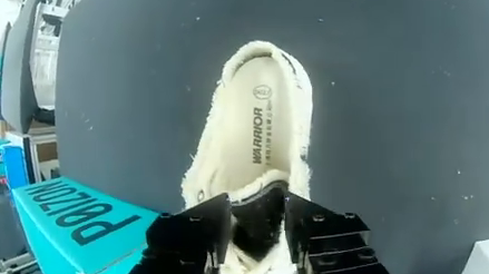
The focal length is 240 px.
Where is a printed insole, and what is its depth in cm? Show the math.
Location: (253, 139)
Opposite edges: (220, 123), (291, 127)
Span in pixels = √((291 − 220)² + (127 − 123)²) = 71 px
Physical span ≈ 5.5 cm
Depth = focal length × physical span / span in pixels = 240 × 5.5 / 71 = 18.6 cm
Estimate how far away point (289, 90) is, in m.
0.168
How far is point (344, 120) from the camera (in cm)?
20.3
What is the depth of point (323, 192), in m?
0.212
